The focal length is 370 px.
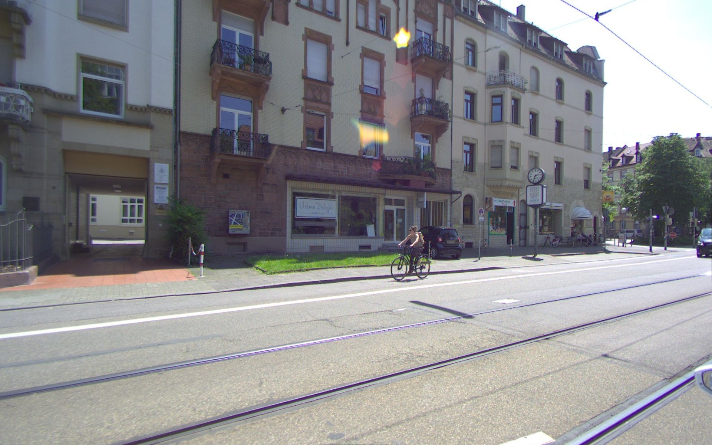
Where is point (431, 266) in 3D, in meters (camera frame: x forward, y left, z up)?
(12.30, -2.46, -1.34)

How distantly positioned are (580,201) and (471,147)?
15.5 m

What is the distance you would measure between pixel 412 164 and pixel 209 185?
12.1 m

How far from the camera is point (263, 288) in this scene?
353 inches

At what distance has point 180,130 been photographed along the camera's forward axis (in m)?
15.3

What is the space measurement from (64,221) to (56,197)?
1351 mm

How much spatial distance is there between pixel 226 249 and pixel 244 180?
311 centimetres

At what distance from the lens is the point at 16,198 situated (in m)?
12.3

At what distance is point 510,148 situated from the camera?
26.4 meters

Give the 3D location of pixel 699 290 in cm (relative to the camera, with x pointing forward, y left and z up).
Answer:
(903, -844, -154)

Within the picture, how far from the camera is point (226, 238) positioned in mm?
16329

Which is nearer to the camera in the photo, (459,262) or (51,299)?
(51,299)

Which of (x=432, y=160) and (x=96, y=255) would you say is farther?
(x=432, y=160)

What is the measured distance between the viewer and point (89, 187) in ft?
67.9

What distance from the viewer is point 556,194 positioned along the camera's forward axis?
3161 centimetres

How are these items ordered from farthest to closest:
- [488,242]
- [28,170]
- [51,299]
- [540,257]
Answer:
1. [488,242]
2. [540,257]
3. [28,170]
4. [51,299]

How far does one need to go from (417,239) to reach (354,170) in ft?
30.1

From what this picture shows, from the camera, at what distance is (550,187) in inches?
1225

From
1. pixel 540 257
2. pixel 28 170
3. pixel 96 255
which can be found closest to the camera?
pixel 28 170

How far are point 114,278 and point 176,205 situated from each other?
14.8 ft

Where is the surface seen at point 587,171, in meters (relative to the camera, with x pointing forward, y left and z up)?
(34.74, -21.72, 4.92)

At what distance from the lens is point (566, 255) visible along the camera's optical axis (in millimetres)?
22353

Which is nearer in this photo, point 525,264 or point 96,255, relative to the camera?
point 96,255
